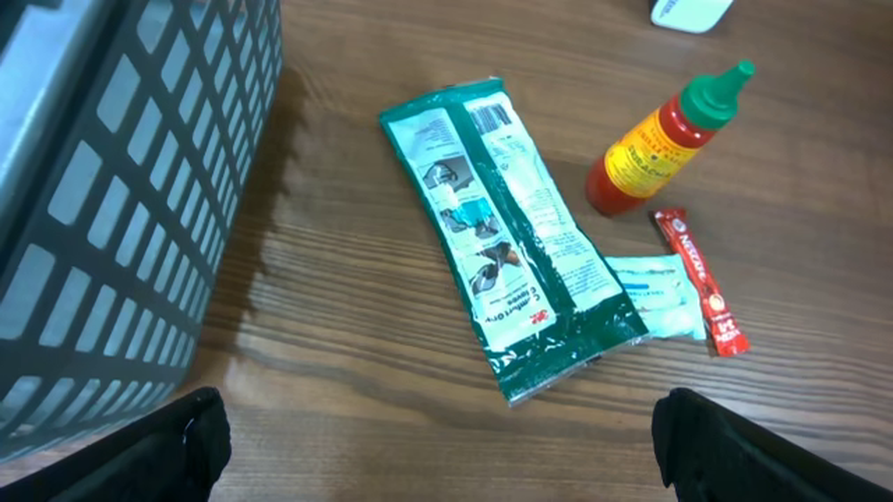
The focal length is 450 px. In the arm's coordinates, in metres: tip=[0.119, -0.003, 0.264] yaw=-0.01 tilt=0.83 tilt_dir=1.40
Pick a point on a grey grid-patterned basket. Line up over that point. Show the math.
Grey grid-patterned basket: at (159, 78)
Going straight down, the gripper lands at: (383, 419)
Error right in the image ≈ -0.114 m
Error up in the image ≈ 0.137 m
Image right, in the arm's axes = (cos(yaw), sin(yaw)) = (cos(-0.01), sin(-0.01)) = (1.000, -0.010)
Image up, in the arm's axes = (-sin(yaw), cos(yaw)) = (0.010, 1.000)
Move = error right · image right + error up · image up = -0.114 · (1.000, -0.010) + 0.137 · (0.010, 1.000) = (-0.113, 0.138) m
Target = tip + move = (0.119, -0.003) + (-0.113, 0.138) = (0.006, 0.135) m
Distance to move = √((-0.113)² + 0.138²) = 0.178 m
Lined up before moving (within 0.02 m)? 0.178 ≥ 0.02, so no
